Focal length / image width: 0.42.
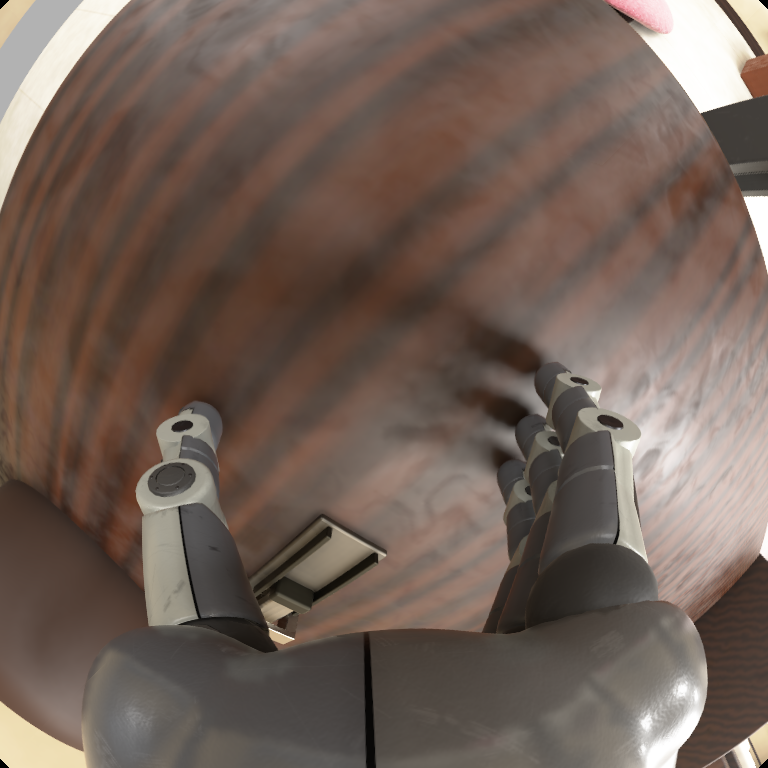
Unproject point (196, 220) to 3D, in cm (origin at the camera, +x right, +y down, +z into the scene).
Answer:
(-9.6, -8.4, 13.1)

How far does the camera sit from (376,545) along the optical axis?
0.200m

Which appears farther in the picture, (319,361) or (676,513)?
(676,513)

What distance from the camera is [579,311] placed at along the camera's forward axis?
153 mm

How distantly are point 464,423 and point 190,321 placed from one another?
159mm

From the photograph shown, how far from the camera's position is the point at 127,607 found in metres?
0.204

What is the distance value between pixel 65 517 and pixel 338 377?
0.345 metres

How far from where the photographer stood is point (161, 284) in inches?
5.55

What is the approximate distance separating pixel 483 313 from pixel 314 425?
105 mm

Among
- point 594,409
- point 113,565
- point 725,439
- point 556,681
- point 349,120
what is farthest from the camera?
point 113,565

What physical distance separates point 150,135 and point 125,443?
0.199 meters

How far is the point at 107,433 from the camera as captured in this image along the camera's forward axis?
0.558ft

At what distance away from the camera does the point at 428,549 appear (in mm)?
205

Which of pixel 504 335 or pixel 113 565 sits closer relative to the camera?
pixel 504 335

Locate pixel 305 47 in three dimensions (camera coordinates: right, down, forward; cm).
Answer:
(-4.1, -17.7, 10.0)

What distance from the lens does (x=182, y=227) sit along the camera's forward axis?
13.2 cm

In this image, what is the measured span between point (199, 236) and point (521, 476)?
0.691 ft

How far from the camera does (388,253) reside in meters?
0.142

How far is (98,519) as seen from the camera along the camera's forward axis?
200 millimetres

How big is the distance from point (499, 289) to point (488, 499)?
12.9 centimetres

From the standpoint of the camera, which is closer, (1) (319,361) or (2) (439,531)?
(1) (319,361)

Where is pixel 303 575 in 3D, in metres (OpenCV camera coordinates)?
(-0.059, 0.142, 0.205)

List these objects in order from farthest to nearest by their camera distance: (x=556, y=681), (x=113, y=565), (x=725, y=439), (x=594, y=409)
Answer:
1. (x=113, y=565)
2. (x=725, y=439)
3. (x=594, y=409)
4. (x=556, y=681)
